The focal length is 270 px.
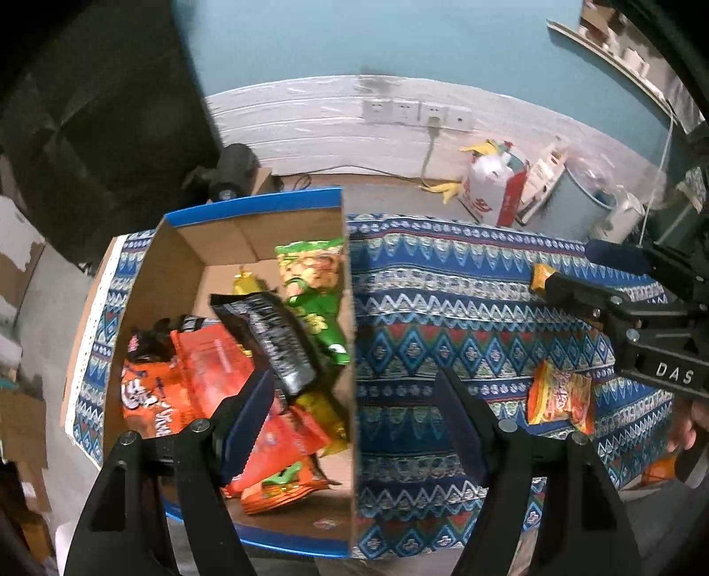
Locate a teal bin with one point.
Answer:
[589, 195]

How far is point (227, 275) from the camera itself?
1.128ft

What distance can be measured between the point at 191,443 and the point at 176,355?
0.177 meters

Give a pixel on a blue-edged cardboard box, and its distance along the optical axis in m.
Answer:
(248, 208), 0.264 m

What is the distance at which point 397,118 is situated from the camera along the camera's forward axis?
69.3 centimetres

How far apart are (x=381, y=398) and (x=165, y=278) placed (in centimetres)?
28.0

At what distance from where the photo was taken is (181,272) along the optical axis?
298mm

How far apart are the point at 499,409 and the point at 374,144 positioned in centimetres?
83.2

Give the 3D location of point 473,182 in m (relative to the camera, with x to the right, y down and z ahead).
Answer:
(0.350, -0.336, 0.680)

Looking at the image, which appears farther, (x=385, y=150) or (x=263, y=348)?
(x=385, y=150)

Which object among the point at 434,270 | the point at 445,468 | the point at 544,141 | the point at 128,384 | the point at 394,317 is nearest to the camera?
the point at 128,384

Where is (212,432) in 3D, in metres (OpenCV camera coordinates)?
(-0.043, 0.041, 0.068)

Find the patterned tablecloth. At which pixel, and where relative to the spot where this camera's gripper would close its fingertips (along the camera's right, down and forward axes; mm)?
[443,310], offset (103, -22, 166)

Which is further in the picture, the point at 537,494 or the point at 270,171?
the point at 270,171

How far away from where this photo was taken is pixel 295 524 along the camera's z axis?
16.1 cm

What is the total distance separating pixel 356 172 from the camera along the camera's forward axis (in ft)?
2.957

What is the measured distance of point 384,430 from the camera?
238 mm

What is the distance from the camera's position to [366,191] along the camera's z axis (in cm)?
91.1

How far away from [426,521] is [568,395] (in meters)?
0.204

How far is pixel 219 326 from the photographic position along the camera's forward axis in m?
0.222
